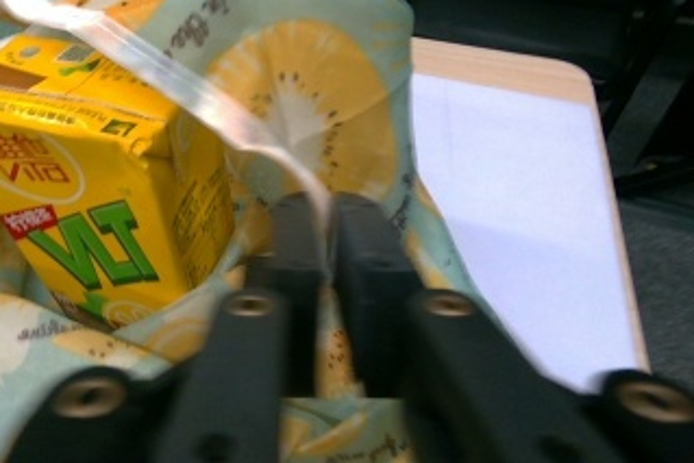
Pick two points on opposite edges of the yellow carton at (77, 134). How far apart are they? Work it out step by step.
Real size ≈ 8.2 cm
Edge pixels: (10, 41), (188, 290)
Apparent size = √((188 − 10)² + (290 − 41)²) = 306 px
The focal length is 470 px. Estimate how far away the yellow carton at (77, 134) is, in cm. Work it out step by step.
Distance = focal length × real size / apparent size = 470 × 8.2 / 306 = 12.6 cm
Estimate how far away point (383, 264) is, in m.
0.076
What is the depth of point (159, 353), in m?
0.123
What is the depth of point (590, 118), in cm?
29.3
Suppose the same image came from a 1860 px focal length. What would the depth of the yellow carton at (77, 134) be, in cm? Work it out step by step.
Distance = focal length × real size / apparent size = 1860 × 8.2 / 306 = 49.8 cm
